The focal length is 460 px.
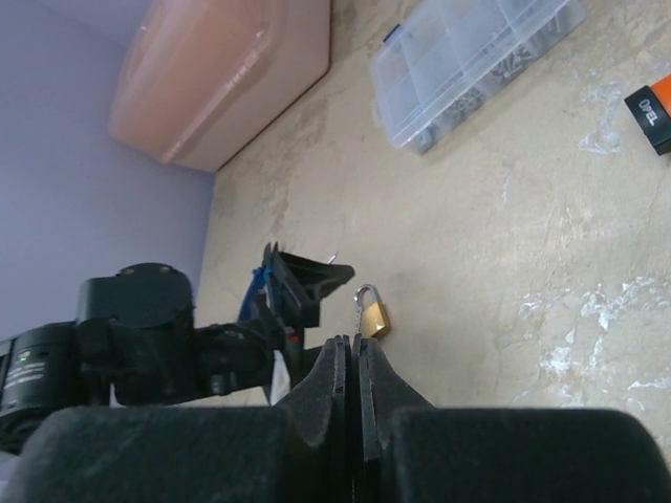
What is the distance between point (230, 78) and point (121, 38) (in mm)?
395

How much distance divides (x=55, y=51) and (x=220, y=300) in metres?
0.548

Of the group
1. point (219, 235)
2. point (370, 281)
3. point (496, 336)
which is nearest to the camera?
point (496, 336)

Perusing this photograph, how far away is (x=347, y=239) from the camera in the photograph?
55.0cm

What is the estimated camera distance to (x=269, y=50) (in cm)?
62.3

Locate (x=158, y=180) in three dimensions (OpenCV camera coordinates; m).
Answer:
(-0.348, -0.140, 0.919)

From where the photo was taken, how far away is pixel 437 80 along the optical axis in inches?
16.55

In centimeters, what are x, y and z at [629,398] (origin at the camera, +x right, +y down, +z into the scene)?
(18.5, 9.3, 27.3)

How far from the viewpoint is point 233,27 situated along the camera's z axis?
0.598m

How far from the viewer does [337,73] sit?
664 millimetres

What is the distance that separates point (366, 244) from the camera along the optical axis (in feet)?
1.698

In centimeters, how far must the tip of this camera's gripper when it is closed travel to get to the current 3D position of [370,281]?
35.2

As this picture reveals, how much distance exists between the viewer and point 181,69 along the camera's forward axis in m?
0.674

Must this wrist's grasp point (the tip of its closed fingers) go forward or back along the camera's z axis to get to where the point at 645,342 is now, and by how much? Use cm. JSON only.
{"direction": "forward", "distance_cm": 12.6}

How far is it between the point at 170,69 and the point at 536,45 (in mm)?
516

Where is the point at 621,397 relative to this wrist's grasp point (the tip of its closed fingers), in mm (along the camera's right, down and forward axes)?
(176, 65, 129)

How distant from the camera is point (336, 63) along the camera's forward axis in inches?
26.59

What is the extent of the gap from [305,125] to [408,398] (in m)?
0.657

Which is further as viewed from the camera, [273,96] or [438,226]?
[273,96]

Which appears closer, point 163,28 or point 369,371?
point 369,371

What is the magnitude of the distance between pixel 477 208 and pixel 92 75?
0.814 m

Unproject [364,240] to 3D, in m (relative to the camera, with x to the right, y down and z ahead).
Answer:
(0.034, -0.013, 0.522)

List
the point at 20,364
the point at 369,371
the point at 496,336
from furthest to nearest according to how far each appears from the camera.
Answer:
the point at 496,336, the point at 20,364, the point at 369,371

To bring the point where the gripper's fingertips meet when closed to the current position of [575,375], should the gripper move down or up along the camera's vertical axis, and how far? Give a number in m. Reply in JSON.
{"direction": "down", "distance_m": 0.058}

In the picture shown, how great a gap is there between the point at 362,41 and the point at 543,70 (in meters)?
0.317

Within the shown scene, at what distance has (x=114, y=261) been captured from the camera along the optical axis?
0.842 metres
